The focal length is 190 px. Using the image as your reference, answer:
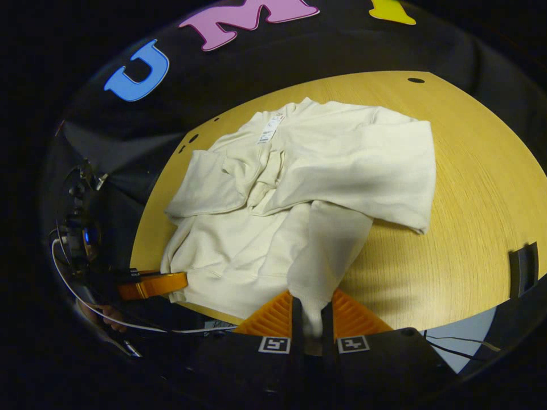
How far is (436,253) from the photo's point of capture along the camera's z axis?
13.5cm

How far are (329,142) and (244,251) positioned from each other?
243 mm

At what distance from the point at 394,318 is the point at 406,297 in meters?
0.03

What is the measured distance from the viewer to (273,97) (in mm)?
513

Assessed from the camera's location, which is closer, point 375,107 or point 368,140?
point 368,140

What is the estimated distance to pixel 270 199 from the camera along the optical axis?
10.90 inches

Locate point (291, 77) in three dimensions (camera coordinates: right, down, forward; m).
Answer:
(0.030, -0.482, 0.469)

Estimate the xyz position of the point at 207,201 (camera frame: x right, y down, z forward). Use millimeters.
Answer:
(-135, -9, 354)

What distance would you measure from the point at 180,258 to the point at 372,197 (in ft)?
1.05

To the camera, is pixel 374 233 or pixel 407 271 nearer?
pixel 407 271

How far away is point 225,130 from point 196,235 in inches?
15.67

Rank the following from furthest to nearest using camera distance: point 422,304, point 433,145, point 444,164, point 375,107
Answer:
point 375,107 → point 433,145 → point 444,164 → point 422,304

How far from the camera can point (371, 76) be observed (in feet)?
1.23

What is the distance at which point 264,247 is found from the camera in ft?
0.79

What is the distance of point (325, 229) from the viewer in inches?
7.67

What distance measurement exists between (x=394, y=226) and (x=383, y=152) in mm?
127

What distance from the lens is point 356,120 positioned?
288 mm

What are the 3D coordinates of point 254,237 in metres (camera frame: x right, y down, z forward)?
(-0.028, 0.053, 0.259)

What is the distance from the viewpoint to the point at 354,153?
247mm

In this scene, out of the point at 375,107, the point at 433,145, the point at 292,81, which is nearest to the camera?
the point at 433,145

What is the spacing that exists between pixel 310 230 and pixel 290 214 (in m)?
0.05

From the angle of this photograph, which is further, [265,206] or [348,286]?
[265,206]

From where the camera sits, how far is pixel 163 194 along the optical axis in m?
0.54
